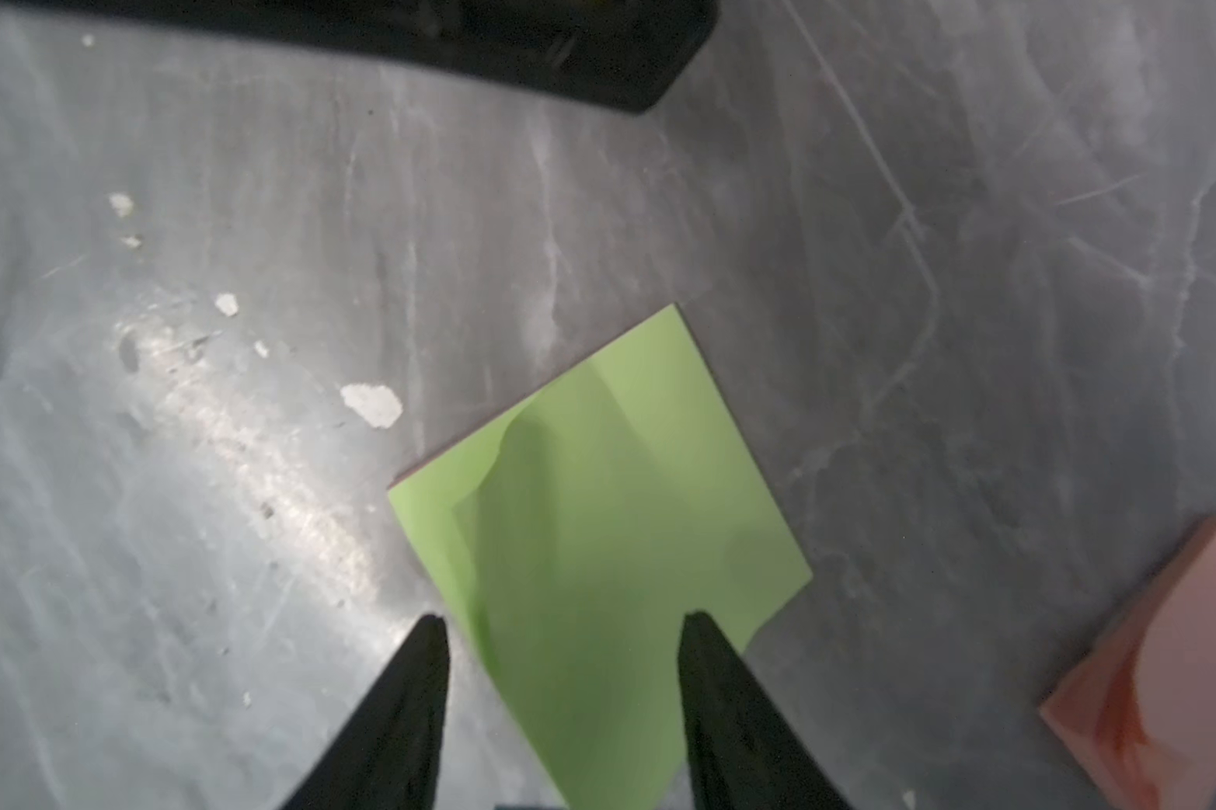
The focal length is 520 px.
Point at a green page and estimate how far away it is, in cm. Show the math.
Location: (596, 519)
Edge pixels: (484, 665), (771, 496)
Apparent size = √((771 − 484)² + (665 − 496)²) = 333 px
Real size ≈ 8.0 cm
Distance from the camera = focal length × real size ÷ apparent size = 520 × 8.0 ÷ 333 = 12.5 cm
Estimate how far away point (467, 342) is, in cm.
12.0
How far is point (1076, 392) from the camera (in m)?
0.14
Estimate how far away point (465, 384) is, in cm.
12.0
